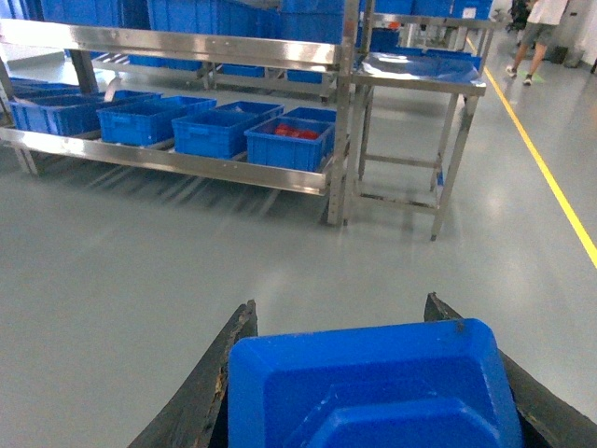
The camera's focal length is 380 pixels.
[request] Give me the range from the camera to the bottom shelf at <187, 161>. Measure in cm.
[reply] approx. 186.3 cm
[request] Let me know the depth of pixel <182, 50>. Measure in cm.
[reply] approx. 155.1 cm
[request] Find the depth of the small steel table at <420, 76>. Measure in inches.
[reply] approx. 63.9 in
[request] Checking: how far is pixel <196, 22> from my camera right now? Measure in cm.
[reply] approx. 155.0 cm
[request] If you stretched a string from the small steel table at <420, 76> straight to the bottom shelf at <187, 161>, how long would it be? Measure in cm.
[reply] approx. 115.0 cm
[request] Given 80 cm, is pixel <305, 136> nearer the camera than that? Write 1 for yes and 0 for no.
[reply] 0
